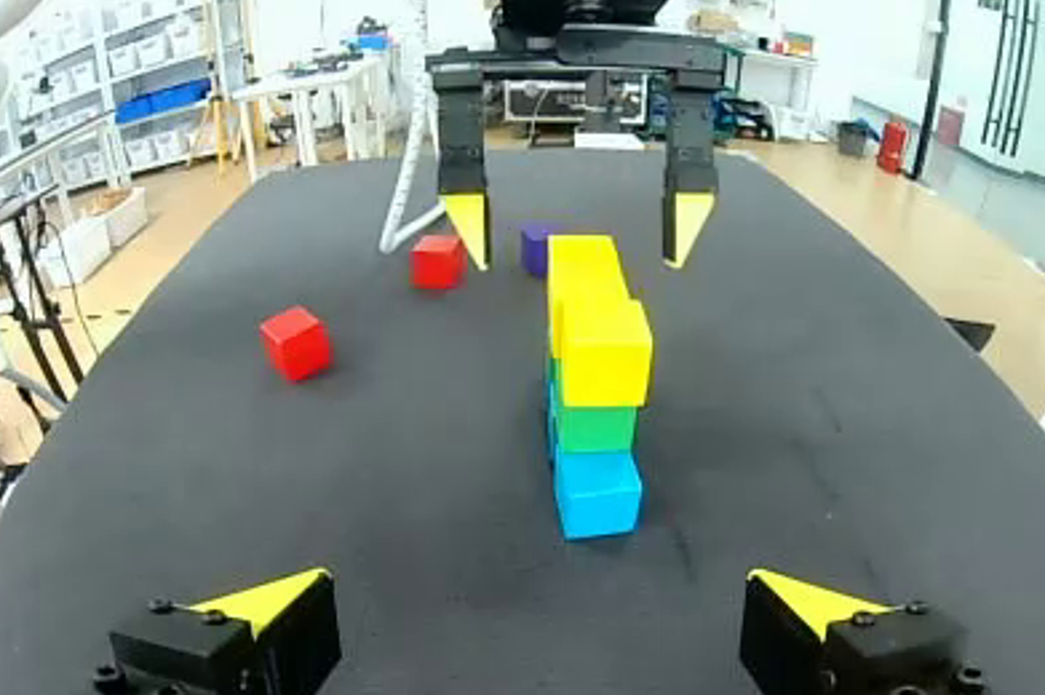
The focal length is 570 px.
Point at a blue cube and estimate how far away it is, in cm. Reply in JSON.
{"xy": [600, 487], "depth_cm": 21.9}
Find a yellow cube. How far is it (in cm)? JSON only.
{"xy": [605, 335], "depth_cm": 19.6}
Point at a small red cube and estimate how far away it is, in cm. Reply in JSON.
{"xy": [439, 255], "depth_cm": 38.5}
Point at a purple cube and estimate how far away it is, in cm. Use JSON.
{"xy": [533, 239], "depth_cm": 40.5}
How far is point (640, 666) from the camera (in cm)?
18.6
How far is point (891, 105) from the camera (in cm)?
391.0
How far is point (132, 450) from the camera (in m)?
0.26
